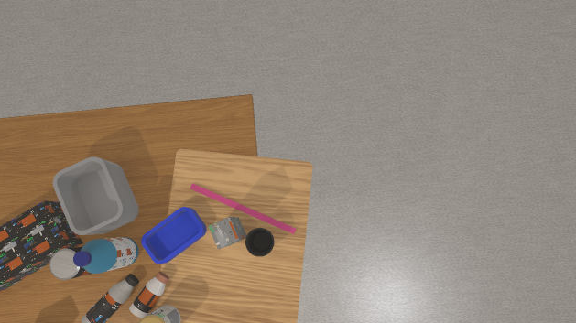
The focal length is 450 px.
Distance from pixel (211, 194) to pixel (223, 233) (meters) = 0.184
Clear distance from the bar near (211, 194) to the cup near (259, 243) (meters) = 0.020
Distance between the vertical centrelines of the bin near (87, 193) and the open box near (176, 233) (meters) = 0.193
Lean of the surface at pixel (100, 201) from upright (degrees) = 90
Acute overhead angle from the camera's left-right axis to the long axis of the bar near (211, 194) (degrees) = 24
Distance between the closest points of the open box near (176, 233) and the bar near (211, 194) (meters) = 0.040
